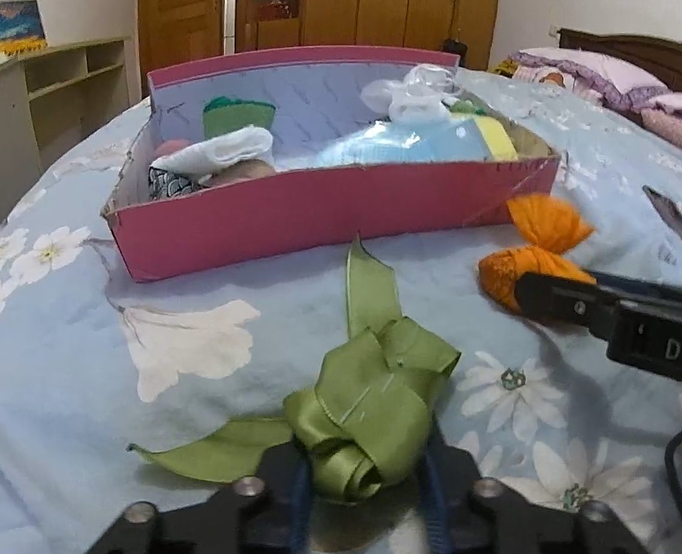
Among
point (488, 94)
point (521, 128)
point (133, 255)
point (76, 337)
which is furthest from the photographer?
point (488, 94)

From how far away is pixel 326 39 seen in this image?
8.145 ft

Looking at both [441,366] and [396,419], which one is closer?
[396,419]

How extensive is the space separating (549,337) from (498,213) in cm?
10.1

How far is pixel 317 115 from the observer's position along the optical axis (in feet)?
1.03

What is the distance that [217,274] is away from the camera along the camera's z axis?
181 mm

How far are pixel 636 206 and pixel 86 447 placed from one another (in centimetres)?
52.1

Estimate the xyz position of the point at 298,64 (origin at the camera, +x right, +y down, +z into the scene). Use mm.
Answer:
(-38, -183, 275)

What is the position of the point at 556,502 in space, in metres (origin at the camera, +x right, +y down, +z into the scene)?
(0.071, 0.073, 0.089)

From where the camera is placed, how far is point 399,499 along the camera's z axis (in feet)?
0.30

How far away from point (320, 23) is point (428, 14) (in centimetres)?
88.7

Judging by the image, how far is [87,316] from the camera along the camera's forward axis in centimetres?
15.2

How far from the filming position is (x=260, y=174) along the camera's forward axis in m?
0.20

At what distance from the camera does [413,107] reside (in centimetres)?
21.3

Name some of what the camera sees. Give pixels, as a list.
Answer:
- phone (675, 222)

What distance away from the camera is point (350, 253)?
0.19m

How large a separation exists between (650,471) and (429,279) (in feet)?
0.44

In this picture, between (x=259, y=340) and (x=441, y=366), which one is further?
(x=259, y=340)
